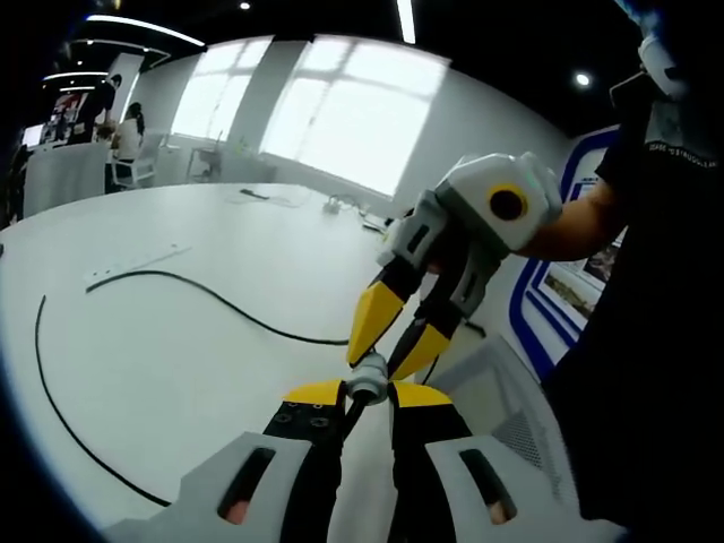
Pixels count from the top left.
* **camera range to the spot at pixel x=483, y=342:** 0.327 m.
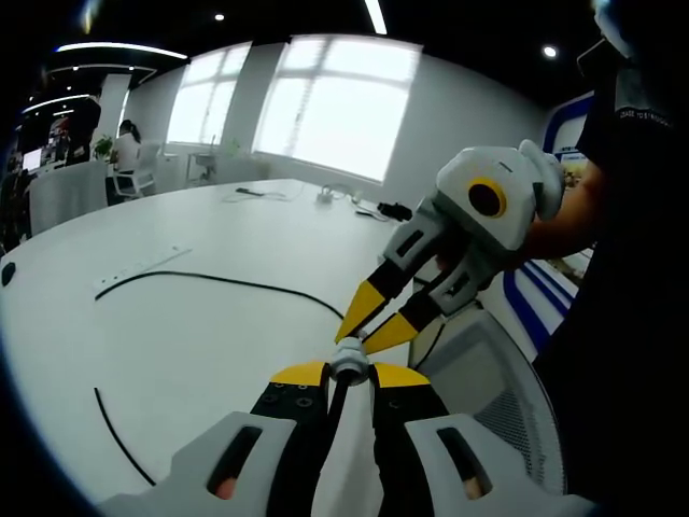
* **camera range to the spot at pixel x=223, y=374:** 0.252 m.
